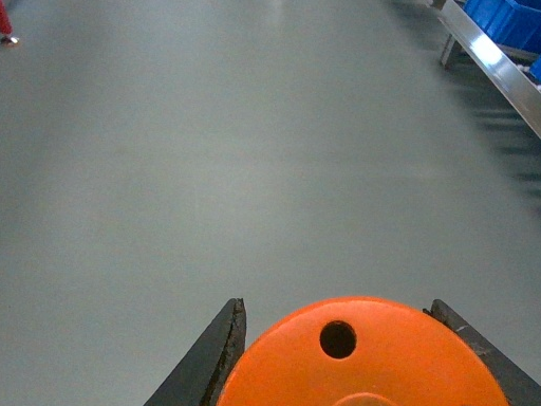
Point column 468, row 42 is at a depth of 1836 millimetres.
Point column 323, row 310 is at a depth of 69 millimetres.
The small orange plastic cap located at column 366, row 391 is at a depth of 62 millimetres.
